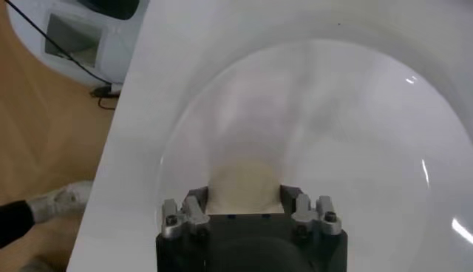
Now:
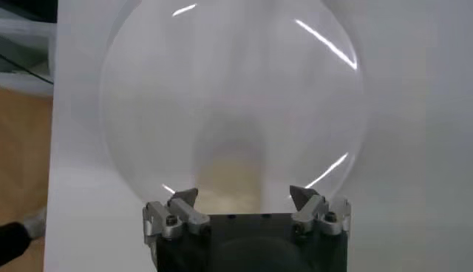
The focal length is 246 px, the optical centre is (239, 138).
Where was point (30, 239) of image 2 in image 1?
[34, 222]
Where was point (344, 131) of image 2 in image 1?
[433, 258]
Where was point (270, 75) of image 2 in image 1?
[360, 171]
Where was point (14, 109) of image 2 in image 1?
[51, 87]
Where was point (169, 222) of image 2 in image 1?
on the gripper
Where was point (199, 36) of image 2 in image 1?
[290, 109]
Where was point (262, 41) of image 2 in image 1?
[361, 131]
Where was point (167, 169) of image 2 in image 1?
hidden
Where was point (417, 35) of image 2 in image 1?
out of view
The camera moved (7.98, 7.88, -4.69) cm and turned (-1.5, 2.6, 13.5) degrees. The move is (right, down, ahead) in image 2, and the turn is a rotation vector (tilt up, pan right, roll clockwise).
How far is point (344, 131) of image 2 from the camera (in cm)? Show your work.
In image 1: (433, 258)
Lens distortion: small
Corrected for the turn = (433, 258) rotated by (1.5, -2.6, -13.5) degrees = (434, 201)
Disparity in x = 434 - 344 = 90 px
Pixels from centre = 434 - 239 = 195 px
Depth = (focal length × move right - pixels from centre × move ahead) / disparity = (246 × 7.98 - 195 × (-4.69)) / 90 = (1963.08 - (-914.55)) / 90 = 2877.63 / 90 = 32.0 cm
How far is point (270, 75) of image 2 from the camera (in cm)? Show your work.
In image 1: (360, 171)
Lens distortion: small
Corrected for the turn = (360, 171) rotated by (1.5, -2.6, -13.5) degrees = (350, 137)
Disparity in x = 350 - 270 = 80 px
Pixels from centre = 350 - 239 = 111 px
Depth = (focal length × move right - pixels from centre × move ahead) / disparity = (246 × 7.98 - 111 × (-4.69)) / 80 = (1963.08 - (-520.59)) / 80 = 2483.67 / 80 = 31.0 cm
